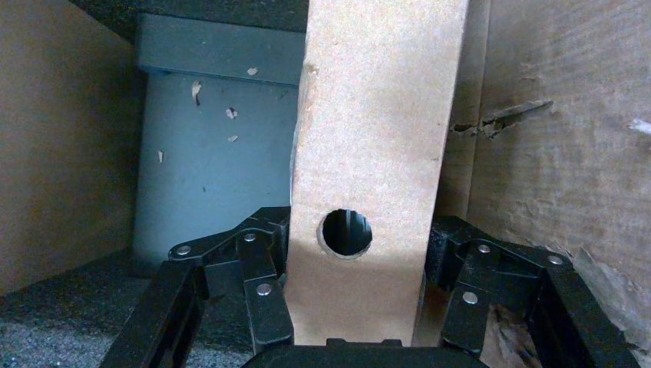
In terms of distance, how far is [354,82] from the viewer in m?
0.121

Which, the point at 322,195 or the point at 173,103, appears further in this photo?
the point at 173,103

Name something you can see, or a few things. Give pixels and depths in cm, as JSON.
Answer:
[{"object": "box", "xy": [376, 153], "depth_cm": 12.2}]

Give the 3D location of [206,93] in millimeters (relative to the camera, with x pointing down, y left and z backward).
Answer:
(-75, 95, -264)

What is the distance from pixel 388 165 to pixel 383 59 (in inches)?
1.49

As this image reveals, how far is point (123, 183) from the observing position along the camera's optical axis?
0.279 meters

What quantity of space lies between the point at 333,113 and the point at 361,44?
0.086ft

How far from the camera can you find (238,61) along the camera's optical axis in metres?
0.252

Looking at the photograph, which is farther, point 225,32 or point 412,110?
point 225,32

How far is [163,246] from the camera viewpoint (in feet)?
0.937

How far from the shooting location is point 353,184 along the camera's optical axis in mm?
124

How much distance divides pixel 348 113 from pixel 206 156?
0.602ft

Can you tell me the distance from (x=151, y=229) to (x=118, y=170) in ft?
0.183

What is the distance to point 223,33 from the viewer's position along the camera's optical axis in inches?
9.74

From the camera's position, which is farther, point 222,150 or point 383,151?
point 222,150

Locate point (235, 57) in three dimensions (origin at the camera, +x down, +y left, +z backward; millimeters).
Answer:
(-98, 70, -252)

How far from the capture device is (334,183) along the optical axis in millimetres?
125

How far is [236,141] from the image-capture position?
27.0 centimetres
